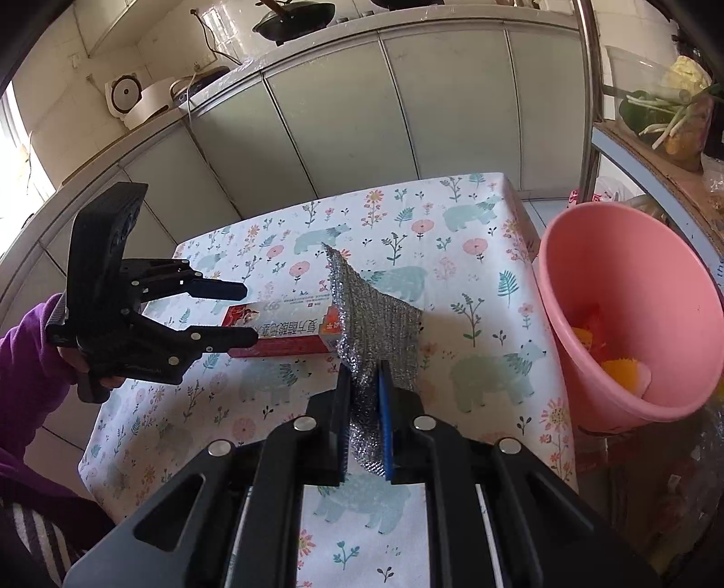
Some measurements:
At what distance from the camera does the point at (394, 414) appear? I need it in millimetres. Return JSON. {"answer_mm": 82}
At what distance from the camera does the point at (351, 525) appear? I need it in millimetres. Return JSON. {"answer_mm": 123}
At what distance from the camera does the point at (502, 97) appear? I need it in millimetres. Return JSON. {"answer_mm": 639}
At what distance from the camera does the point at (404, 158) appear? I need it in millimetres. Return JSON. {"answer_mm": 882}
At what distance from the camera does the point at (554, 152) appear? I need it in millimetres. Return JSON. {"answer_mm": 736}
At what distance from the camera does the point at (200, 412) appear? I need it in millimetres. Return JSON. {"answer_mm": 204}
